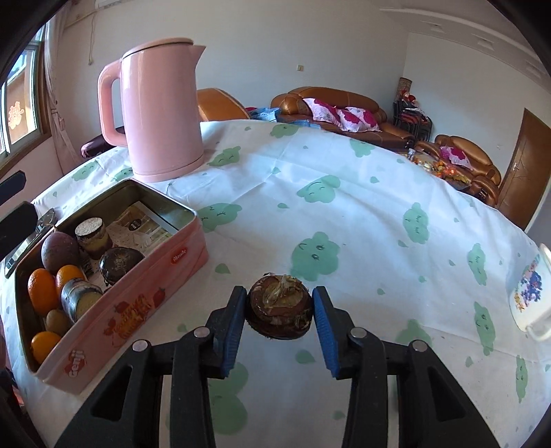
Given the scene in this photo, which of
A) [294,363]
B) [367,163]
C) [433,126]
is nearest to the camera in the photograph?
[294,363]

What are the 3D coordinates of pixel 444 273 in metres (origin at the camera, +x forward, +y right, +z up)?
(0.189, 0.195, -0.042)

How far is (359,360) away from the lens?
63 millimetres

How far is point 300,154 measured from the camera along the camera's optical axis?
1.019ft

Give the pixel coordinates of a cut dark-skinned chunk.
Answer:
(80, 299)

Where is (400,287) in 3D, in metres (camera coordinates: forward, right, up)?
(0.174, 0.117, -0.048)

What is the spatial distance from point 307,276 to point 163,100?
299mm

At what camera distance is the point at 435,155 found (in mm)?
2269

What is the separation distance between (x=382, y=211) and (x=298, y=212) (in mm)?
116

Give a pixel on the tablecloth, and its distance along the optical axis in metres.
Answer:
(344, 214), 0.251 metres

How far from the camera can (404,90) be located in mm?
2767

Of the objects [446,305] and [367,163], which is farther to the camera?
[367,163]

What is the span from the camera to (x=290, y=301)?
0.353 feet

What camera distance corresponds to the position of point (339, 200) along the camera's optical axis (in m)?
0.266

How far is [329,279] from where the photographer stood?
179mm

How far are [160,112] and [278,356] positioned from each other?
0.329 m

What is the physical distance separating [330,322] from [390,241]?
17.2 cm

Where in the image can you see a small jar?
(90, 232)

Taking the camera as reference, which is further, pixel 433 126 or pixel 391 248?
pixel 433 126

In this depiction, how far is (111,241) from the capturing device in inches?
7.20
